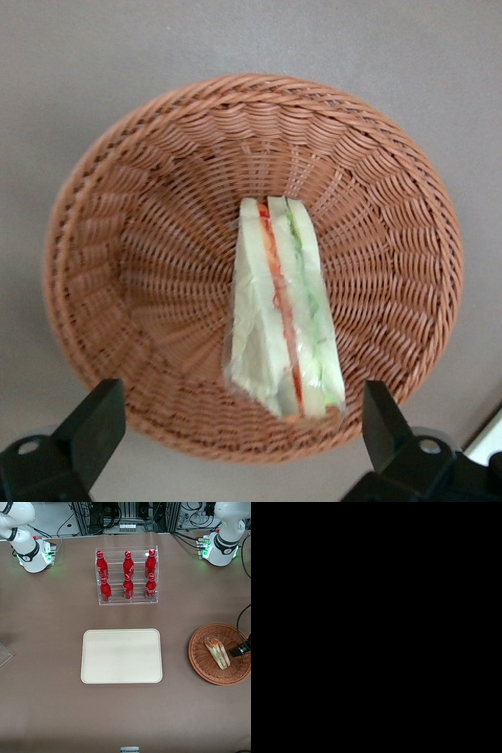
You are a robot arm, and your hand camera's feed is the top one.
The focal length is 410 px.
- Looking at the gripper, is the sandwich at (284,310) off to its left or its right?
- With the gripper as reference, the sandwich at (284,310) sits to the right.
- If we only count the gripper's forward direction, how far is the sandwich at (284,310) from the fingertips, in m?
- The gripper's remaining advance to be level with the sandwich at (284,310) is 0.085 meters.
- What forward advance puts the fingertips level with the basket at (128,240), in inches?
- The fingertips would draw level with the basket at (128,240) after a forward move of 6.4 inches.
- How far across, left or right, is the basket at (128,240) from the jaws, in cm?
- Centering the tool tip on the basket at (128,240) calls for a sideways translation of 10.3 centimeters to the left.
